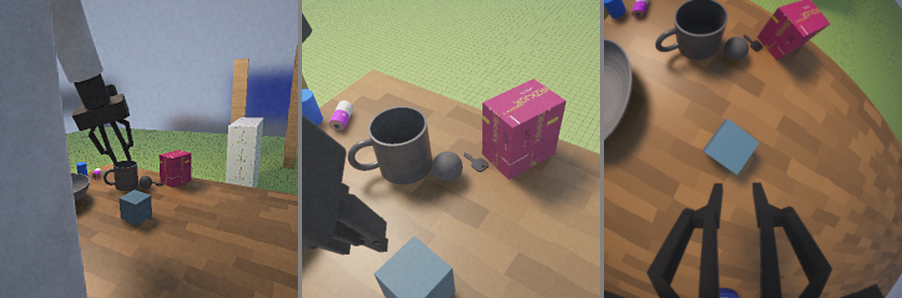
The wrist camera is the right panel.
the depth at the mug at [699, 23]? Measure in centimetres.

Approx. 25 cm

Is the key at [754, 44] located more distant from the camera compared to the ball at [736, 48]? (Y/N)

Y

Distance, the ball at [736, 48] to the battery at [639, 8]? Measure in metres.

Approx. 0.21 m

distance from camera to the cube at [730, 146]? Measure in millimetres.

Approx. 237 mm

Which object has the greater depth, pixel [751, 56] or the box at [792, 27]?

Pixel [751, 56]

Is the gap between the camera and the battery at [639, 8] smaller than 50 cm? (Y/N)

Y

